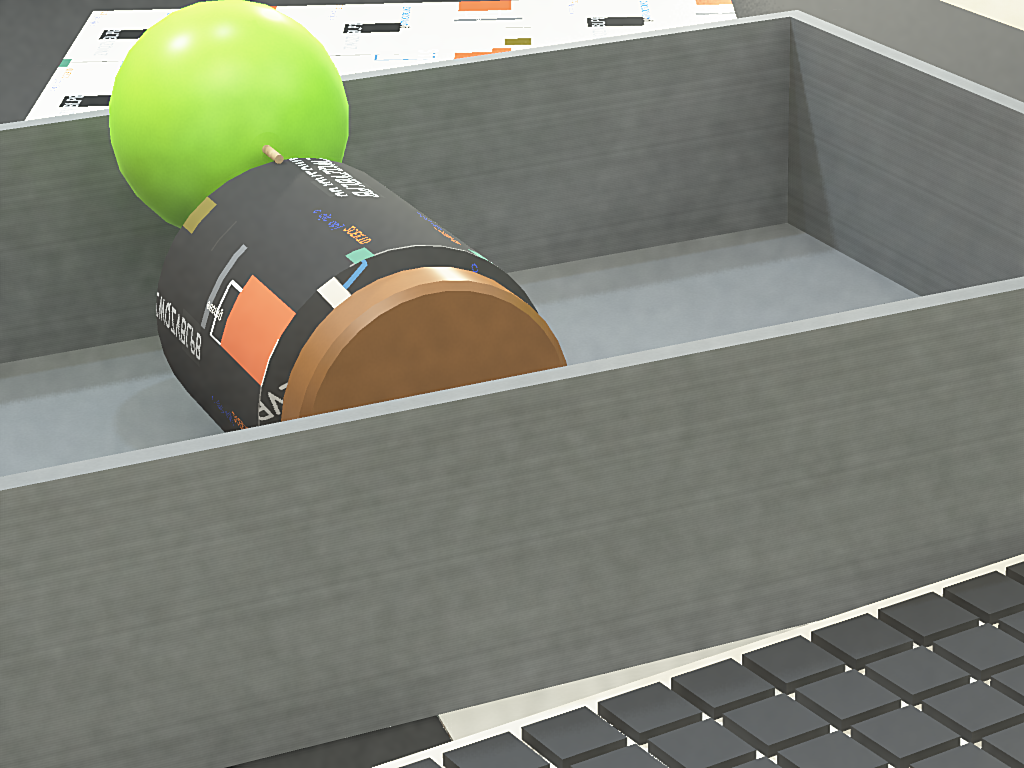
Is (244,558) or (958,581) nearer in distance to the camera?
(244,558)

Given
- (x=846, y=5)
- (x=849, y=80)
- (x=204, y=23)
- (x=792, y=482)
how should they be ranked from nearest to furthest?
(x=792, y=482), (x=204, y=23), (x=849, y=80), (x=846, y=5)

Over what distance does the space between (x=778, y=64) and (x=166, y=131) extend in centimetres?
24.6

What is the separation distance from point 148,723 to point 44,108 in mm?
549

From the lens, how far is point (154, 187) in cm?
71.0

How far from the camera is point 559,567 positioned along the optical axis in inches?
22.80

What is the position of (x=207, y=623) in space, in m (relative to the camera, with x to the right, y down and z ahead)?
(-0.064, 0.051, 0.546)

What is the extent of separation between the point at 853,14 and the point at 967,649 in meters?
0.640

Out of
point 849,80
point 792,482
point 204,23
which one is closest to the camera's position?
point 792,482

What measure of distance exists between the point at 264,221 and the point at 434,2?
558 mm

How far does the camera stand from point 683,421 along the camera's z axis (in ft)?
1.903

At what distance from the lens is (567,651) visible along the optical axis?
588mm

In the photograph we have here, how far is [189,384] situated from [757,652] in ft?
0.635

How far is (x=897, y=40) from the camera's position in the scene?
111.8 centimetres

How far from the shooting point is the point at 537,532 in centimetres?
57.3

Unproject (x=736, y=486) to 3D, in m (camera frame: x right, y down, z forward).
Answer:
(0.052, 0.024, 0.592)

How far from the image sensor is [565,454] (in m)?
0.570

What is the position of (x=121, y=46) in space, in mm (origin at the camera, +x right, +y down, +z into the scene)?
(-173, -150, 1143)

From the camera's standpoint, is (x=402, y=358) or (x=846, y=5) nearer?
(x=402, y=358)

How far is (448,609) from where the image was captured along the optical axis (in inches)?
22.46

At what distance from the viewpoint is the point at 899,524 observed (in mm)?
616

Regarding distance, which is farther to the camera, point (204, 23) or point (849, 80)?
point (849, 80)

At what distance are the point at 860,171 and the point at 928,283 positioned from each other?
0.159ft
